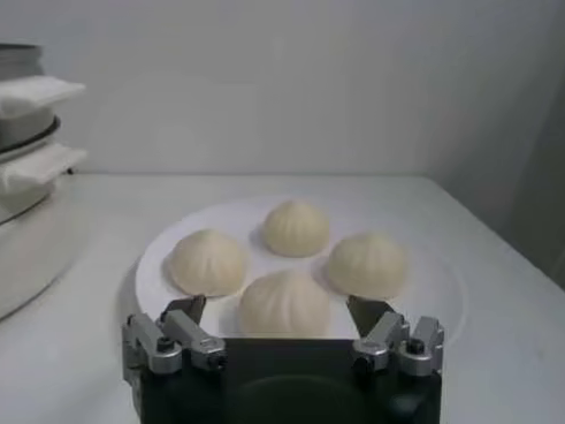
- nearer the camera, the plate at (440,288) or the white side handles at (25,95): The white side handles.
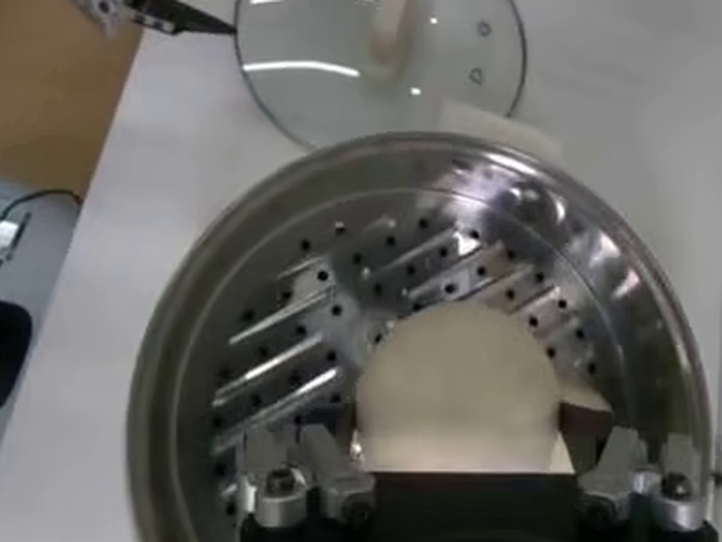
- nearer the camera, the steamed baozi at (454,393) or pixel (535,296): The steamed baozi at (454,393).
